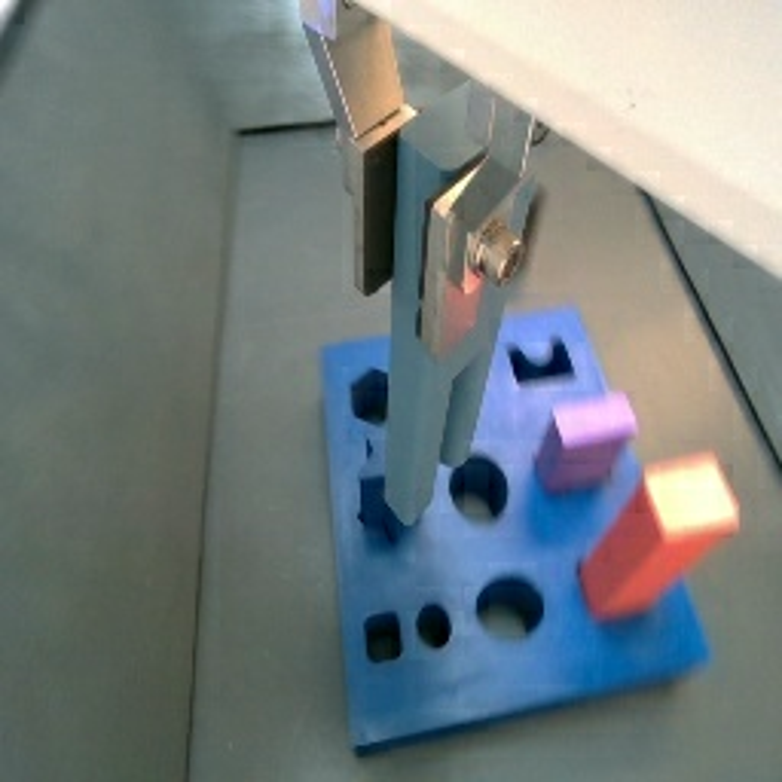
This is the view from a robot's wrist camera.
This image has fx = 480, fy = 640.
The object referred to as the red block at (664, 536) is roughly 4.2 inches long.
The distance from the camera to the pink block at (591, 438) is 12.1 inches.
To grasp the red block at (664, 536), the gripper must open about 1.8 inches.
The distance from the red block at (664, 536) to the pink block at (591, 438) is 3.3 inches.
